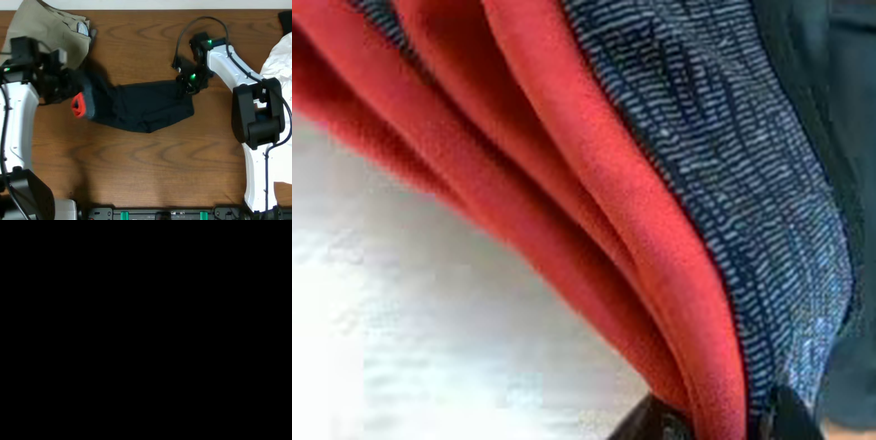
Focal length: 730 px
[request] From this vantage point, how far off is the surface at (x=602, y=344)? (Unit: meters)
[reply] That's 0.272 m.
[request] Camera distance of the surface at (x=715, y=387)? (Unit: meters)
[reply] 0.086 m or so.
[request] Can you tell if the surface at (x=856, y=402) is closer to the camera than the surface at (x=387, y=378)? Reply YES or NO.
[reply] NO
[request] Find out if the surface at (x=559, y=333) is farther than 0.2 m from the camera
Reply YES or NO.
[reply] YES
